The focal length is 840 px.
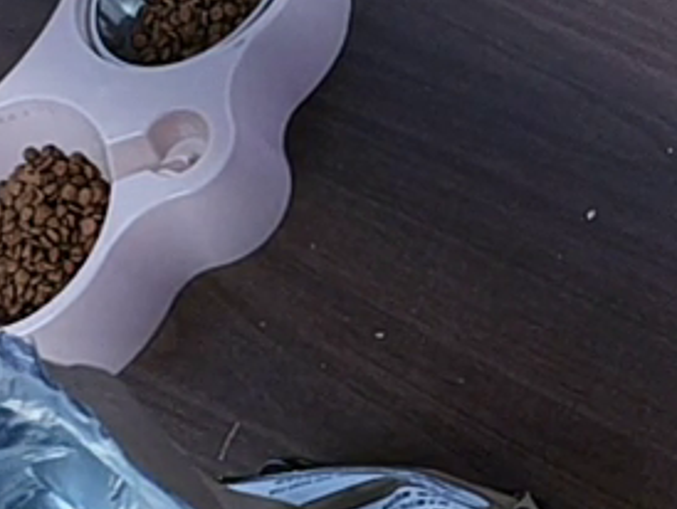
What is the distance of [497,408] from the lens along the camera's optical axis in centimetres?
35.3

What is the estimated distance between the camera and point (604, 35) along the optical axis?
0.413m

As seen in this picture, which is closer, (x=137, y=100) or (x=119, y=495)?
(x=119, y=495)

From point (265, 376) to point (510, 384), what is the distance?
0.360 ft

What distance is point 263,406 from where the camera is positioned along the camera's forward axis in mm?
374

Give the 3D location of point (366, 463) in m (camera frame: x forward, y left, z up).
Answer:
(0.355, -0.011, -0.090)

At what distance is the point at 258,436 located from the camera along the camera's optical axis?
0.369m

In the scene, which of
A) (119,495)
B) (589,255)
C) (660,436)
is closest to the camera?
(119,495)

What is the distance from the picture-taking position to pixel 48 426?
111 mm

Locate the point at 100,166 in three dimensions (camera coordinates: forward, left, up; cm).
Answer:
(42.0, 12.3, 4.4)

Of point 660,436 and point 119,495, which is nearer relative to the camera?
point 119,495

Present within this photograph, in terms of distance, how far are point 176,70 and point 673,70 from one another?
0.249 m

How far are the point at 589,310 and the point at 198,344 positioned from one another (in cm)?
18.0

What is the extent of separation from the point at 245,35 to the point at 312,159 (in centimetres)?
7.0

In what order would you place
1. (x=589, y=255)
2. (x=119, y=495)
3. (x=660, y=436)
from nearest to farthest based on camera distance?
(x=119, y=495) < (x=660, y=436) < (x=589, y=255)

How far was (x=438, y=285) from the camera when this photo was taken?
379 mm

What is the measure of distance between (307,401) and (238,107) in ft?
0.451

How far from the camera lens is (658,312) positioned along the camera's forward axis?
13.92 inches

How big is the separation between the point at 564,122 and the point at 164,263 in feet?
0.671

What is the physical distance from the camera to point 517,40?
422 millimetres

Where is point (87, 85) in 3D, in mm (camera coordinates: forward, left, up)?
(401, 126, 82)

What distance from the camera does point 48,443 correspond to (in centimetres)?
11.1
